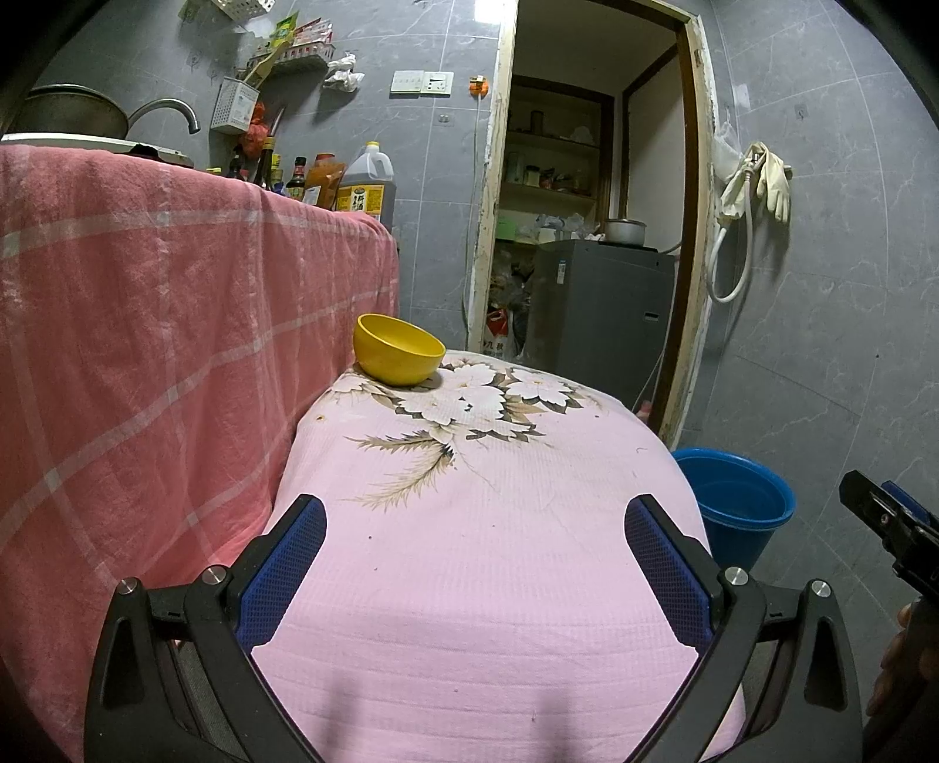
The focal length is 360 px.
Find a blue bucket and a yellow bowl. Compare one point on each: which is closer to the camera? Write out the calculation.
Blue bucket: pixel (745, 499), depth ≈ 54.1 cm
Yellow bowl: pixel (399, 353), depth ≈ 45.8 cm
Comparison: 45.8 < 54.1
Closer: yellow bowl
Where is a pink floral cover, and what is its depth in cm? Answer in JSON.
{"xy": [474, 610], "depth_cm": 18.5}
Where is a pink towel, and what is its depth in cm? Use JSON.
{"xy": [181, 313], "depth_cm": 16.3}
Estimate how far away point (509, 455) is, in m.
0.366
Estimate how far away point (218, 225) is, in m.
0.179
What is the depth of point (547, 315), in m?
1.519
